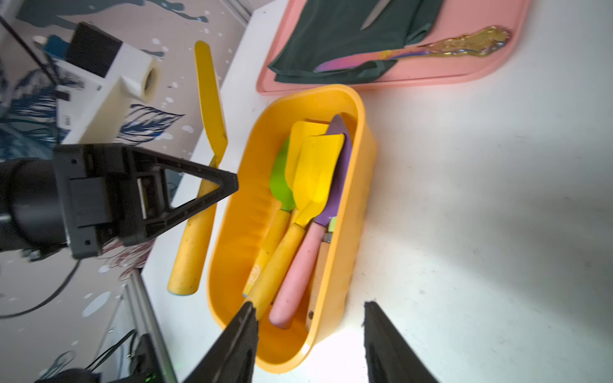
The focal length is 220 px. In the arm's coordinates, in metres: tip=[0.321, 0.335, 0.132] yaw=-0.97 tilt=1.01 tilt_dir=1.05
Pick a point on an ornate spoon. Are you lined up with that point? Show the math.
Ornate spoon: at (465, 43)
Going straight down, the gripper lands at: (388, 301)
Error right in the image ≈ 0.106 m
Error up in the image ≈ 0.213 m
Image right, in the arm's axes = (cos(yaw), sin(yaw)) = (cos(-0.97), sin(-0.97)) = (0.565, -0.825)
Image up, in the arm's axes = (-sin(yaw), cos(yaw)) = (0.825, 0.565)
Move = error right × image right + error up × image up = 0.106 × (0.565, -0.825) + 0.213 × (0.825, 0.565) = (0.236, 0.033) m
Target = tip + move = (0.321, 0.335) + (0.236, 0.033) = (0.557, 0.368) m
Length of the move = √(0.236² + 0.033²) = 0.238 m
Lined up (within 0.02 m)? 0.238 ≥ 0.02, so no
